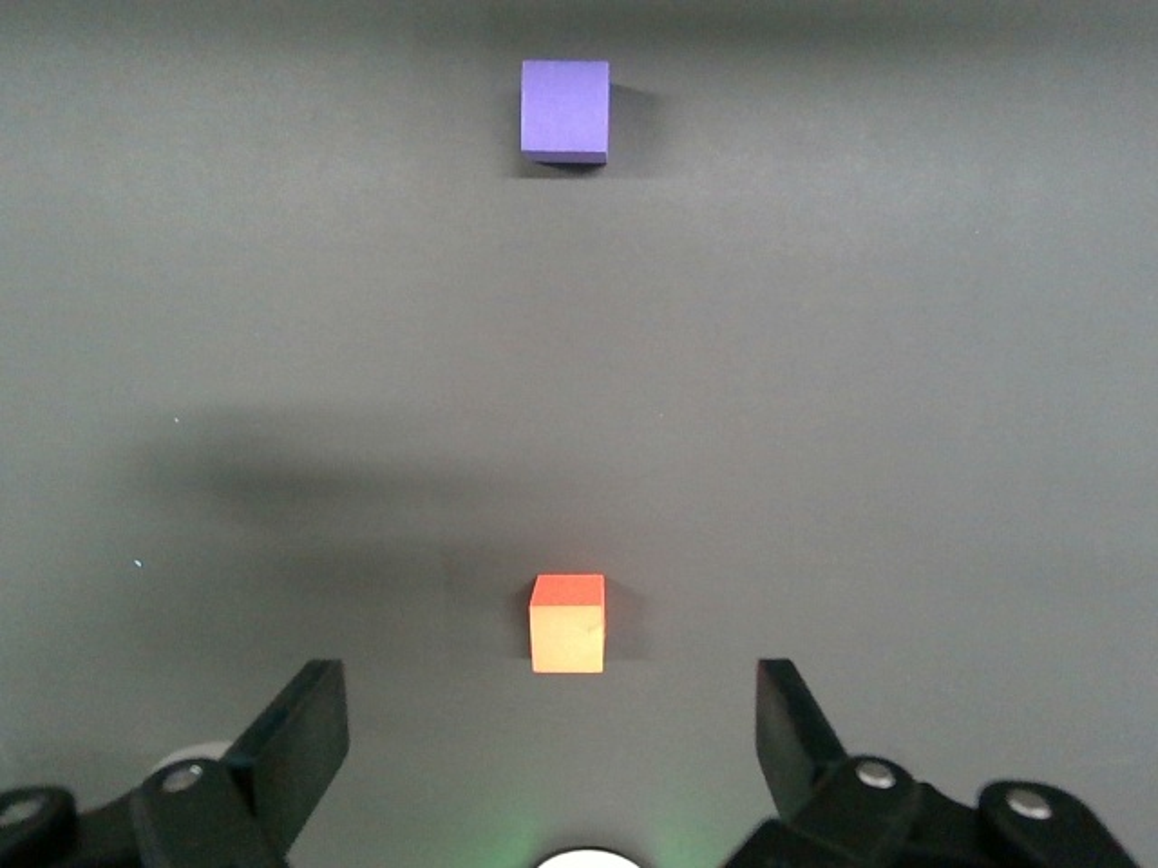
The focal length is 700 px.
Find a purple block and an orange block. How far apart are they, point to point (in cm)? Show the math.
Purple block: at (567, 107), depth ≈ 49.0 cm
Orange block: at (570, 624), depth ≈ 57.7 cm
Gap in the image plane ≈ 38.6 cm
Depth gap = 57.7 - 49.0 = 8.7 cm
Distance = sqrt(gap in the image plane^2 + depth gap^2) = sqrt(38.6^2 + 8.7^2) = 39.6 cm
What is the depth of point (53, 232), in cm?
58.2
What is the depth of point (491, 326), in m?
0.58
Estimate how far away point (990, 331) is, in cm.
56.2
